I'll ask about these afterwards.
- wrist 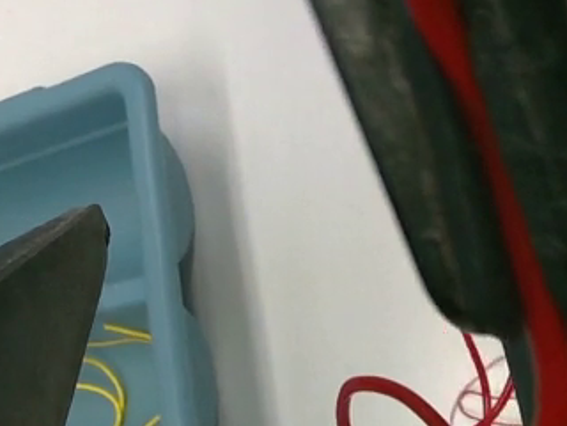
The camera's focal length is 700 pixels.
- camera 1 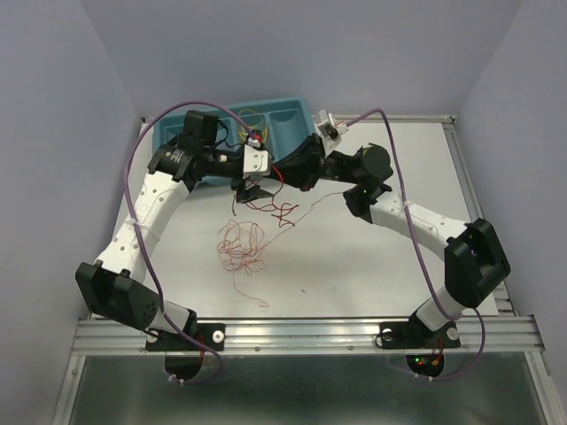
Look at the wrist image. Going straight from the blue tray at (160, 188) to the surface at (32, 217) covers 7.3in.
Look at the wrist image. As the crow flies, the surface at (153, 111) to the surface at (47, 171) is 5.4in.
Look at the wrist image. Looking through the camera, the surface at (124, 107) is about 17.5in away.
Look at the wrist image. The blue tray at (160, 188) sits 16.1in from the camera.
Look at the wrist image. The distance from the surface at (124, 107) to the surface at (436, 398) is 10.3in.
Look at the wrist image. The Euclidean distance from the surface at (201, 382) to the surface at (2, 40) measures 14.4in.
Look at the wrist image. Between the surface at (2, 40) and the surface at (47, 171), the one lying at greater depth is the surface at (2, 40).
